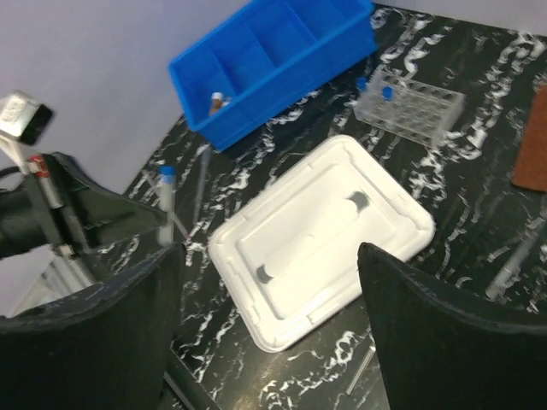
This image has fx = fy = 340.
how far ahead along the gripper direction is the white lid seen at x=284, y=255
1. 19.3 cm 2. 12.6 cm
1.

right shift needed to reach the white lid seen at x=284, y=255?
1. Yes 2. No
1.

